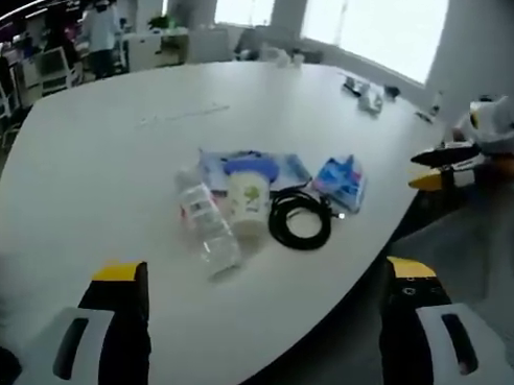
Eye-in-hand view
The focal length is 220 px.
Question: Tell me how far into the scene the white cup near 249,186 sits, measured from the camera. Roughly is fine.
Answer: 32 cm.

Question: Estimate the white cup near 249,186's real width, not how big it looks in the image. Roughly is fine.
Answer: 5 cm.

Question: Check the length of the white cup near 249,186. Roughly is fine.
Answer: 10 cm.

